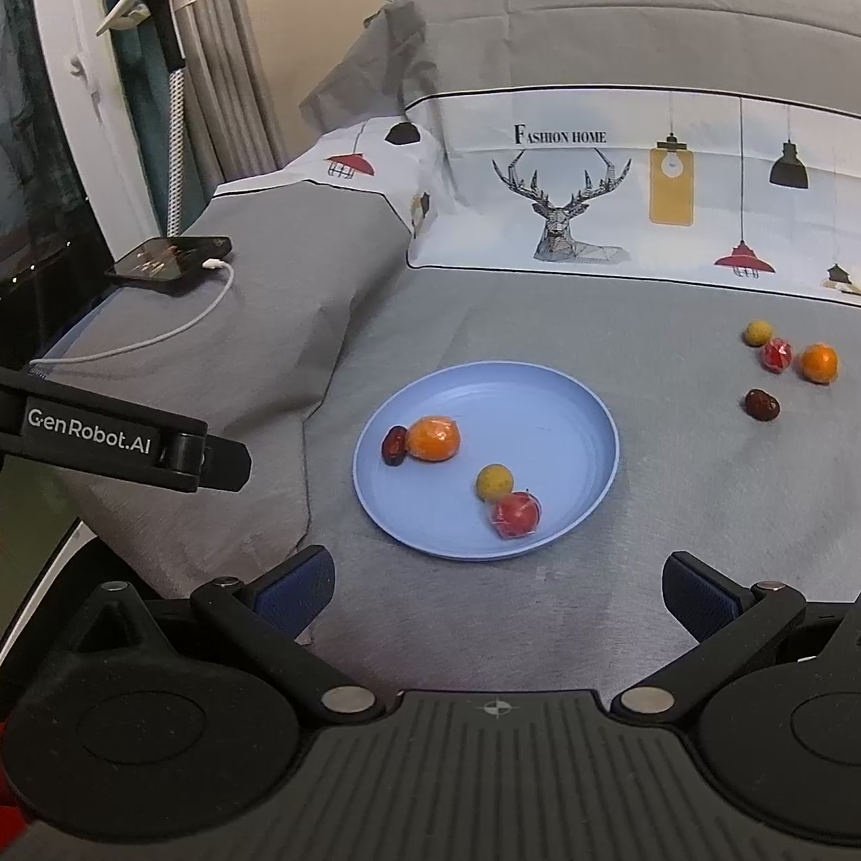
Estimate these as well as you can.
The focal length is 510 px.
quick one: does the red fruit at 516,516 move right or left to get to the phone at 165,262? left
Image question: is the phone up or down from the red fruit at 516,516? up
Is the red fruit at 516,516 wider than a width of 1.7cm? Return a boolean. True
